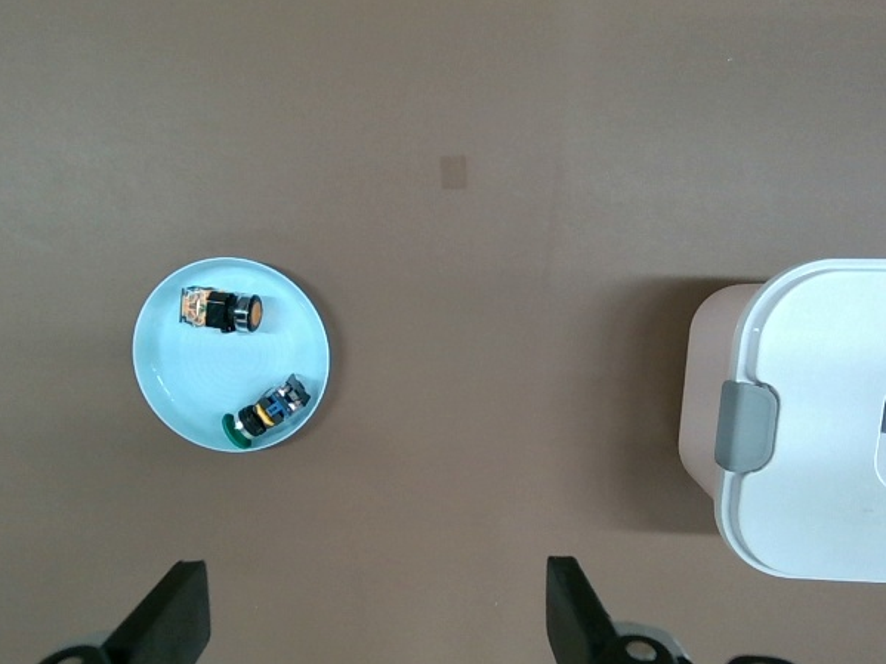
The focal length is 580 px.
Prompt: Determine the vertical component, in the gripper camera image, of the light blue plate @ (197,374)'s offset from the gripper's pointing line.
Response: 0.6 cm up.

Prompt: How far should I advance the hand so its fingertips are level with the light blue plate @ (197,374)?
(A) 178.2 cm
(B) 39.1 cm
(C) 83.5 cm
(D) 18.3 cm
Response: B

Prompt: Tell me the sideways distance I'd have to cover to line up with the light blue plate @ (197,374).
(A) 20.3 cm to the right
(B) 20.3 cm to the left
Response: B

